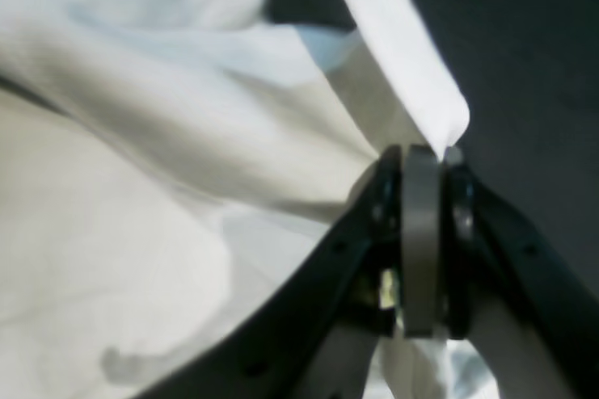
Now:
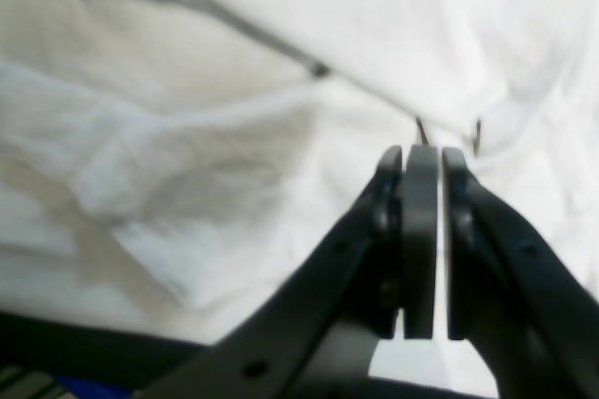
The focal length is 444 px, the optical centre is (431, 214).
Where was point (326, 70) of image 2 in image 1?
out of view
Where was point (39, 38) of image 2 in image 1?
out of view
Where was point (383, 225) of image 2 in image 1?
on the gripper
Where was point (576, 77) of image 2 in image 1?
out of view
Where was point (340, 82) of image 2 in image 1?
out of view
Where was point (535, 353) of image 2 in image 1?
on the gripper
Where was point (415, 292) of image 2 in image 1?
on the gripper
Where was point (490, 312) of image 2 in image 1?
on the gripper
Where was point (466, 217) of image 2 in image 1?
on the gripper
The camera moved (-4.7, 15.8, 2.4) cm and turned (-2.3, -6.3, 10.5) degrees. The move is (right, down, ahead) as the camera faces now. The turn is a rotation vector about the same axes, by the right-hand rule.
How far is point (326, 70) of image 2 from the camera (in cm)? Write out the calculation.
Match in image 1: out of view, so can't triangulate
Depth ≈ 18.6 cm
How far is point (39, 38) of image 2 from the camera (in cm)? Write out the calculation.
Match in image 1: out of view, so can't triangulate
Depth ≈ 17.0 cm
